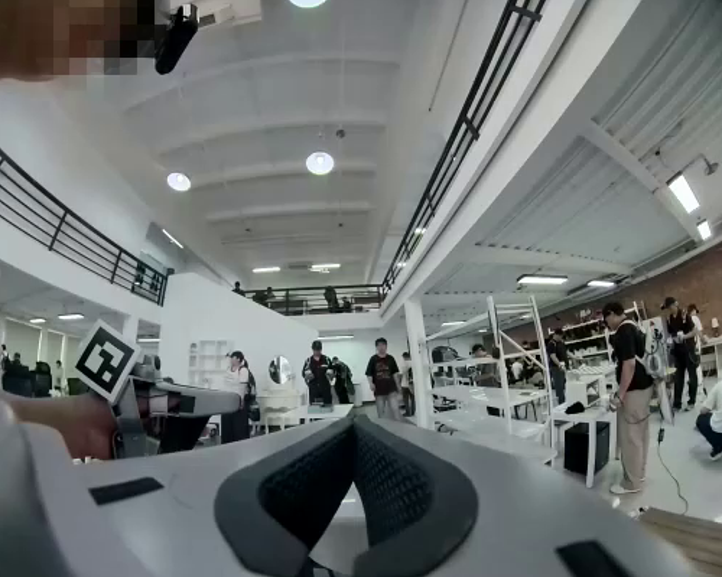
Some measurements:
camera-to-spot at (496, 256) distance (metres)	2.67
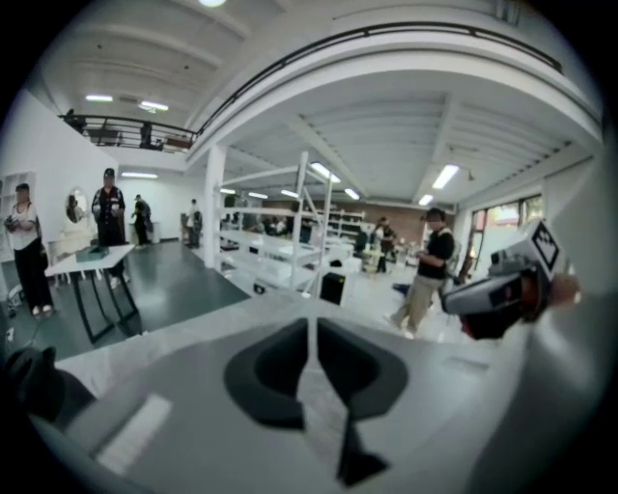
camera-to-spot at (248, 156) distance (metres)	2.97
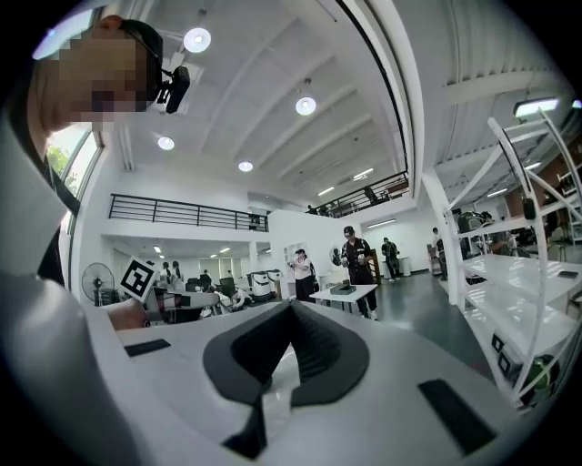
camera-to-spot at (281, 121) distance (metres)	4.17
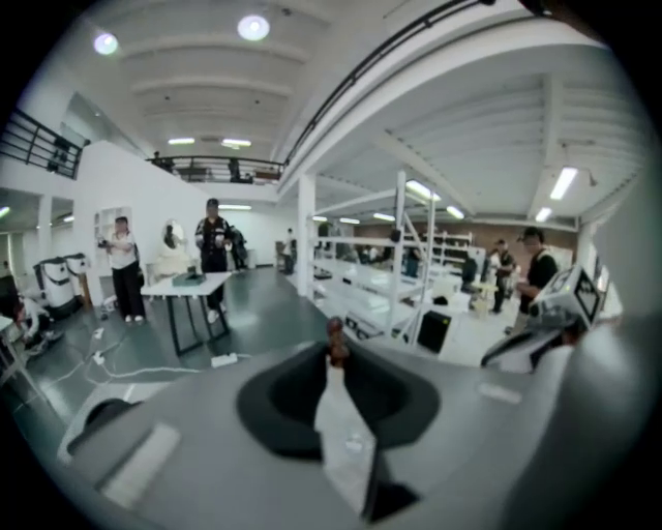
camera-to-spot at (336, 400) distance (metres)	0.33
